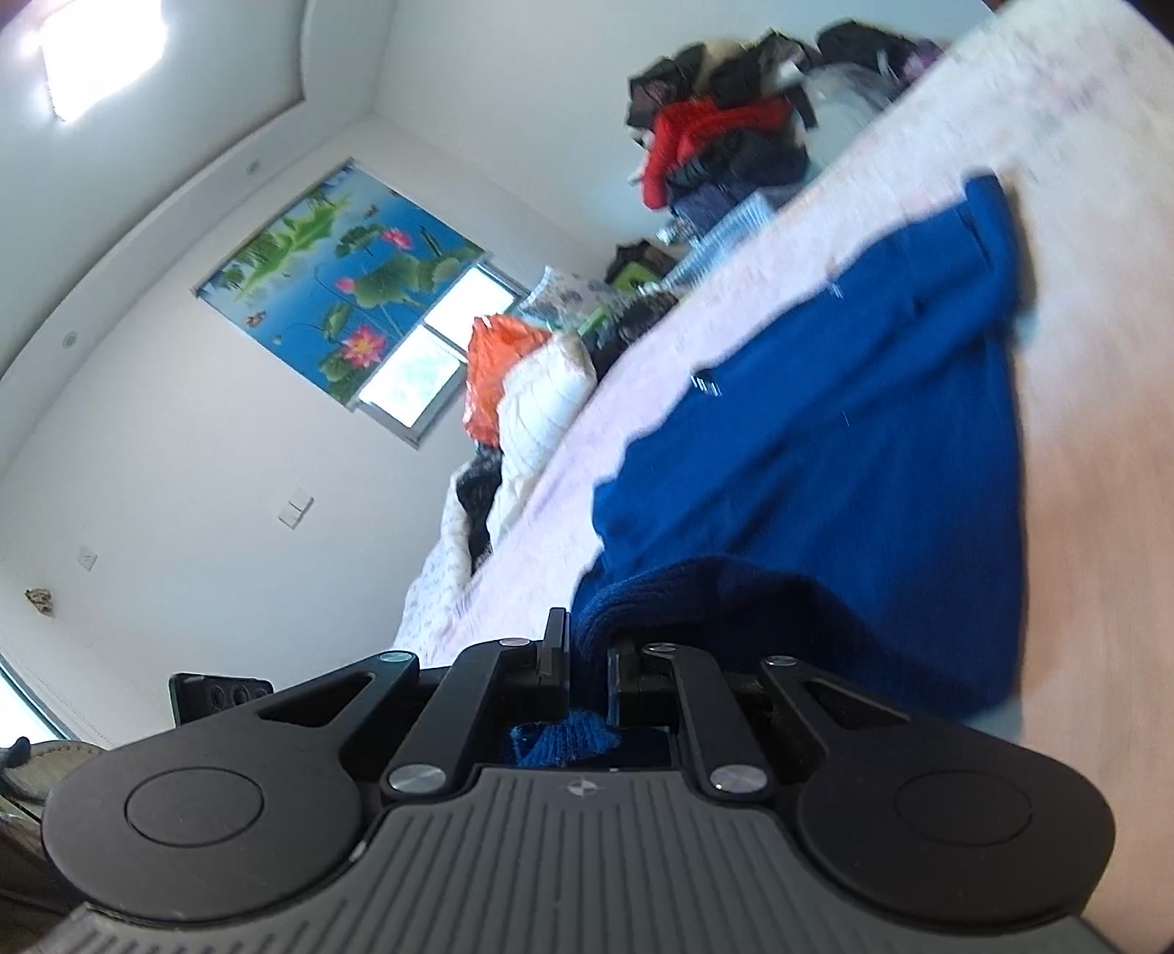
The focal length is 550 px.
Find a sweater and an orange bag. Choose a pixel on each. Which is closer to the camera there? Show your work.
Sweater: at (843, 439), depth ~ 29.3 cm
Orange bag: at (499, 366), depth ~ 148.6 cm
Compare the depths: 29.3 < 148.6
Closer to the camera: sweater
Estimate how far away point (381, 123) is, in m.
2.864
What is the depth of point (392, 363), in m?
2.627
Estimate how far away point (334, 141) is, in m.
2.709
